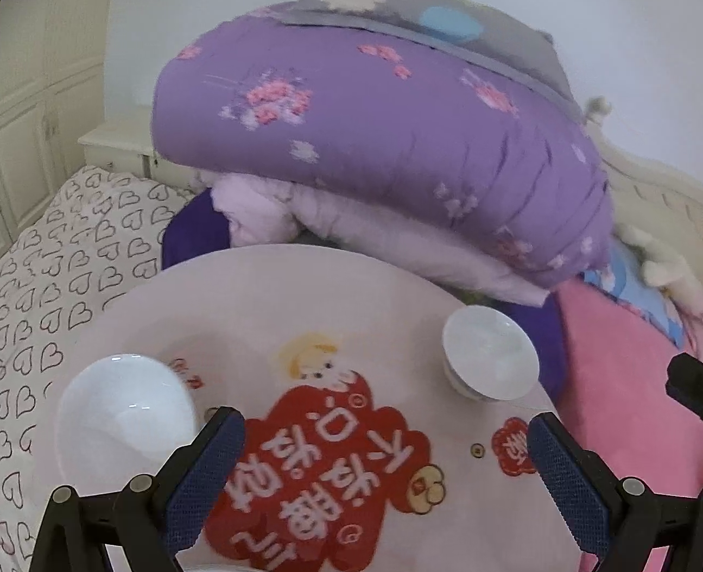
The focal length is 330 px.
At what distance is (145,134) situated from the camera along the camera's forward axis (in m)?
1.032

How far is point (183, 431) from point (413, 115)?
1.687ft

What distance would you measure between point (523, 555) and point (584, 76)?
1.227m

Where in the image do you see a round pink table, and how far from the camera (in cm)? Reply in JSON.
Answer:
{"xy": [296, 290], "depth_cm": 38.2}

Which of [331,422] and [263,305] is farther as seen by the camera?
[263,305]

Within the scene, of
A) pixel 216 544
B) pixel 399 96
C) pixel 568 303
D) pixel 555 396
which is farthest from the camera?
pixel 568 303

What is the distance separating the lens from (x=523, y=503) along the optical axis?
0.833 feet

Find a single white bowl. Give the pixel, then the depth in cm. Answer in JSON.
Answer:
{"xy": [489, 352], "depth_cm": 34.7}

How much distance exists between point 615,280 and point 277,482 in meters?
1.055

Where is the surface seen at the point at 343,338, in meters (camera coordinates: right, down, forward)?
(-0.009, 0.054, 0.351)

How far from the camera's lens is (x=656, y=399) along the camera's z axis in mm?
599

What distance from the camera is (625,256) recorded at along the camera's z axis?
2.956 ft

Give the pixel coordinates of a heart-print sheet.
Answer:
[14,290]

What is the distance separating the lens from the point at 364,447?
0.273 m

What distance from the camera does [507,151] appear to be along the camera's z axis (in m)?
0.489

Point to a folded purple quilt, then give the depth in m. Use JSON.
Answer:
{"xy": [383, 154], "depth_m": 0.507}

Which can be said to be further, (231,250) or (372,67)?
(372,67)

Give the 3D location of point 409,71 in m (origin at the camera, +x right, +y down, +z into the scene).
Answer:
(0.091, -0.377, 0.509)

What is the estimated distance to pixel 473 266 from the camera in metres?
0.671

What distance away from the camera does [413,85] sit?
0.499 metres

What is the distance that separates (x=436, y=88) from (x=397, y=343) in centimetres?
43.5
